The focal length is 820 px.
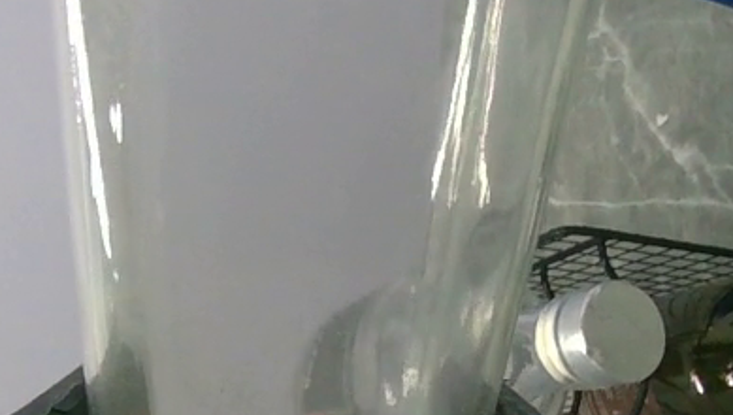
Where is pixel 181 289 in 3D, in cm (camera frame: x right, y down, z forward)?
(-2.4, 1.1, 10.3)

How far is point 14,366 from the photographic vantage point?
1.882 ft

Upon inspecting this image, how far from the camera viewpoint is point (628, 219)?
51.1 cm

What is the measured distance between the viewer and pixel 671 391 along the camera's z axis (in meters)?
0.35

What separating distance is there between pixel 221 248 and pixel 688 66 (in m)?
0.44

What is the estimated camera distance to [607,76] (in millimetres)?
560

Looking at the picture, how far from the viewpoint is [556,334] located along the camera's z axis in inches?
10.82

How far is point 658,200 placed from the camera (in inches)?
19.22

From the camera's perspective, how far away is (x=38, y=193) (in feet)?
1.99

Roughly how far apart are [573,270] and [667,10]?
24.3cm

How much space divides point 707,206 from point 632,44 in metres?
0.14

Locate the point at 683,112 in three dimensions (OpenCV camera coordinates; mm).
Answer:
(183, -54, 484)

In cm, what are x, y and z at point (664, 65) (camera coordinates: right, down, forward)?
(18.0, -8.5, 50.8)

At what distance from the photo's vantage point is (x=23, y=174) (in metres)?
0.60

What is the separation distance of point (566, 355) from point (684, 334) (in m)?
0.11

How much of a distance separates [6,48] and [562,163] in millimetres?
424

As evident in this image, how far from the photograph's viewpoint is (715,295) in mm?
354

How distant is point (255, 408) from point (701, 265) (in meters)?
0.38
